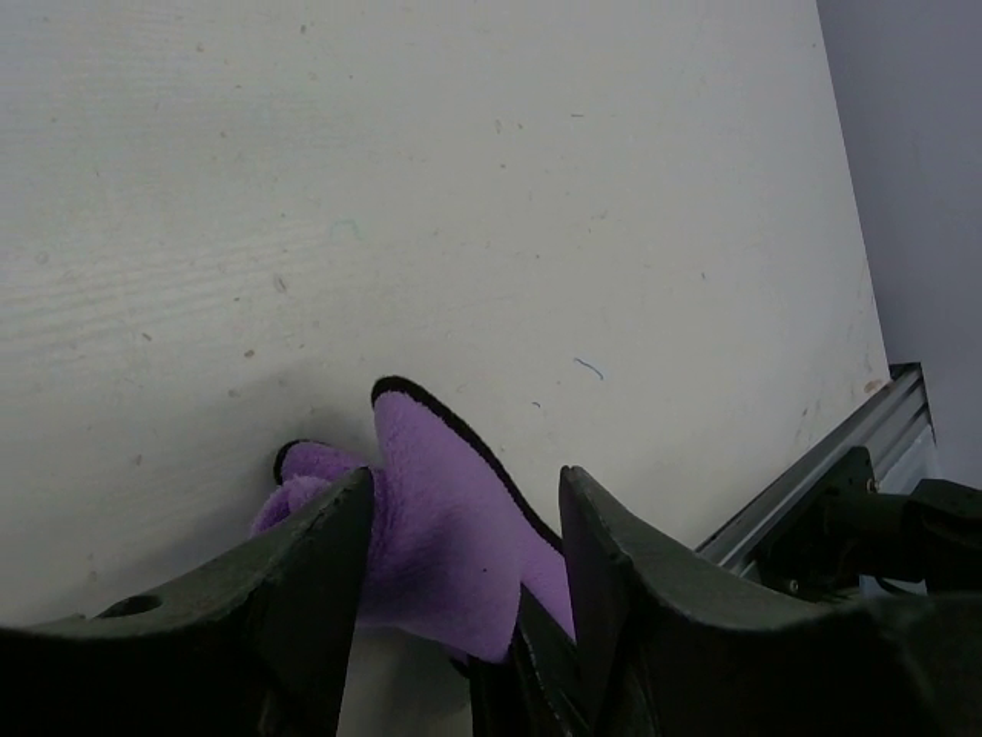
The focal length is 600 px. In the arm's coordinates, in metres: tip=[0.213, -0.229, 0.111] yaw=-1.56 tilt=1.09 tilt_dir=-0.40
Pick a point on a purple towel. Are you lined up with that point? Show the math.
Purple towel: pixel (458, 538)
Where the gripper would land, going straight down: (403, 467)
Gap right in the image: about 0.017 m
Gap up in the image: about -0.021 m
Image right, in the arm's axes = (cos(yaw), sin(yaw)) = (cos(-1.56), sin(-1.56)) = (0.011, -1.000)
Image up, in the arm's axes = (-sin(yaw), cos(yaw)) = (1.000, 0.011)
Move = gap right * image right + gap up * image up = 0.017 * (0.011, -1.000) + (-0.021) * (1.000, 0.011) = (-0.021, -0.017) m
New position = tip + move = (0.213, -0.229) + (-0.021, -0.017) = (0.192, -0.246) m
Length of the move = sqrt((-0.021)^2 + (-0.017)^2) = 0.027 m
Lined up (within 0.02 m)? 0.027 >= 0.02, so no
